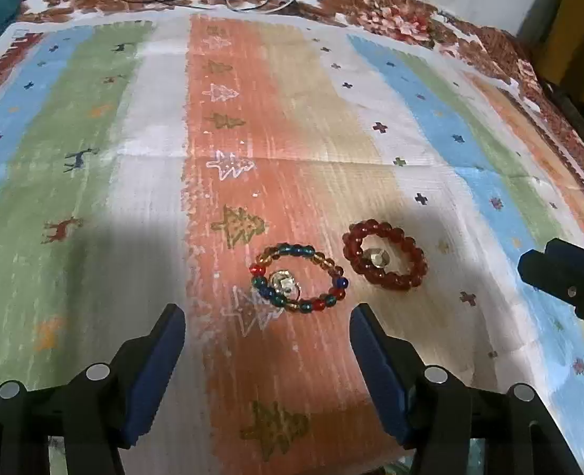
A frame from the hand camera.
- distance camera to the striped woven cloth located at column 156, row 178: 25.5 centimeters
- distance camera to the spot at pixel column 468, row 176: 37.5 centimeters
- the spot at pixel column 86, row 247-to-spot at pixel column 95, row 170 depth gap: 4.0 centimeters
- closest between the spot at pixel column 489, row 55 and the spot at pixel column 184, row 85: the spot at pixel column 184, row 85
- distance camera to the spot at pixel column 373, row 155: 34.8 centimeters
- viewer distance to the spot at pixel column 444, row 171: 36.4 centimeters
